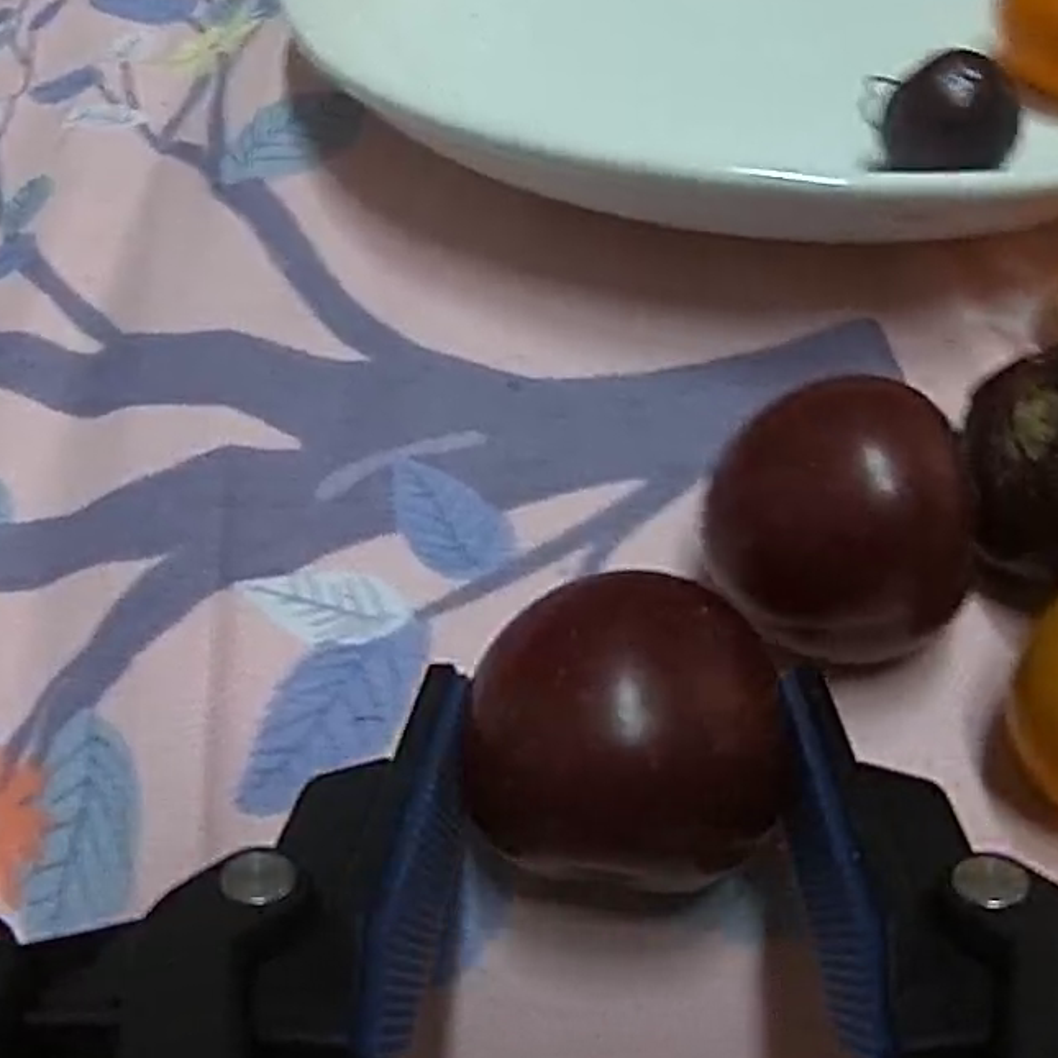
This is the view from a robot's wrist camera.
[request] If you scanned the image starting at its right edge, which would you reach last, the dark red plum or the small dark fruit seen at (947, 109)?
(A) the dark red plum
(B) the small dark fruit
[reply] (A) the dark red plum
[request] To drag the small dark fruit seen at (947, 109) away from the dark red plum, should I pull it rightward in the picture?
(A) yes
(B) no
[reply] (A) yes
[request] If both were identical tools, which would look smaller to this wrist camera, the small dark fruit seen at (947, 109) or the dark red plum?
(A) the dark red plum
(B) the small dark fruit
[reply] (B) the small dark fruit
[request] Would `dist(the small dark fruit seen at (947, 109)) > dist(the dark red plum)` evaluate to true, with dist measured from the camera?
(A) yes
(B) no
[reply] (A) yes
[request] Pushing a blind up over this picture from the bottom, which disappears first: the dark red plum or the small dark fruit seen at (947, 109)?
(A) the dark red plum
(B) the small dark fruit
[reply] (A) the dark red plum
